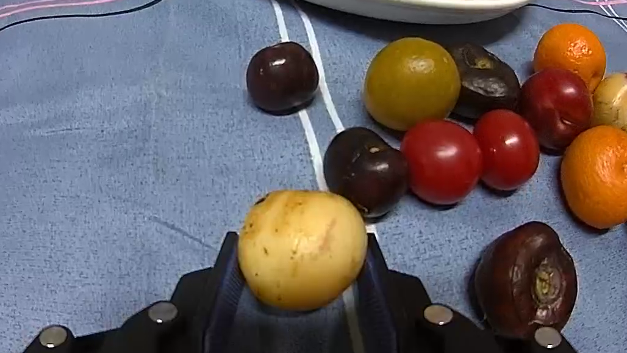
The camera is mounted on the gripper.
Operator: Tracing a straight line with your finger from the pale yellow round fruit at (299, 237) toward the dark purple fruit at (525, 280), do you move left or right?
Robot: right
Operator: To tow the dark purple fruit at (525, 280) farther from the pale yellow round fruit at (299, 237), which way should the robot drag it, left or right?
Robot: right
